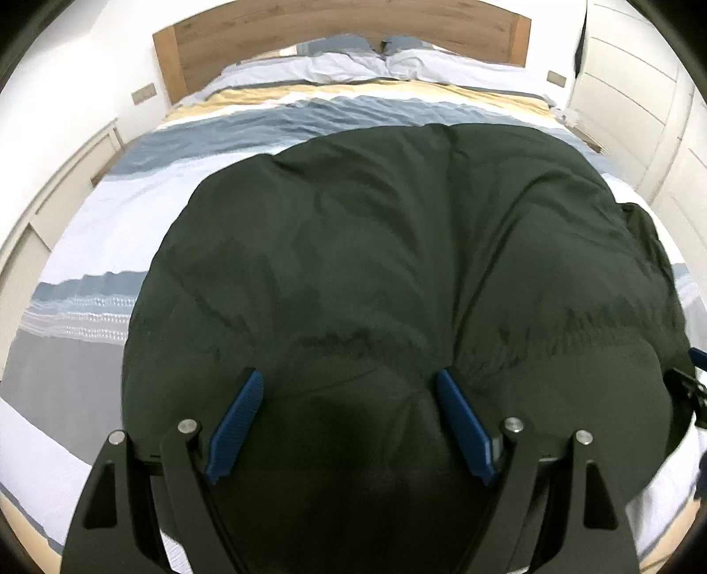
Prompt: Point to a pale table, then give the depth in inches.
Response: not visible

Prompt: Point to a dark green padded garment.
Response: x=397, y=264

Prompt: Between point x=365, y=122 and point x=345, y=461, which is nearer the lens?
Response: point x=345, y=461

